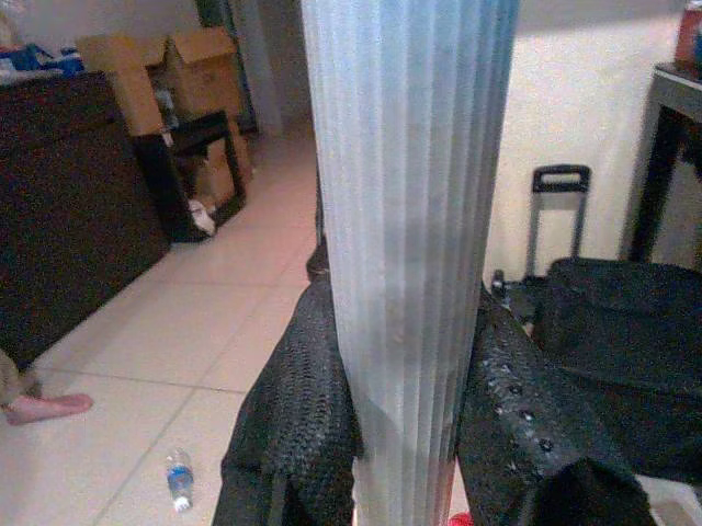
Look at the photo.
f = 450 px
Q: Point column 636, row 147 is less than 200 cm from camera, true? Write 1 for yes and 0 for no.
A: 1
Q: Looking at this photo, what's the depth of point column 473, row 422? In centimeters, please. Leave out the unit.
A: 7.3
Q: what depth is point column 681, row 33 at
In centimeters, please. Leave out the unit.
A: 97.6
Q: I'd like the distance from the camera to point column 627, row 331. In centimeters, please. Leave out the unit.
A: 87.7
Q: Compare the depth of point column 27, row 386 and point column 473, row 271. Which is farther?
A: point column 27, row 386
Q: Depth estimate for point column 576, row 221, please. In centimeters, please. Leave out the unit.
A: 120.9
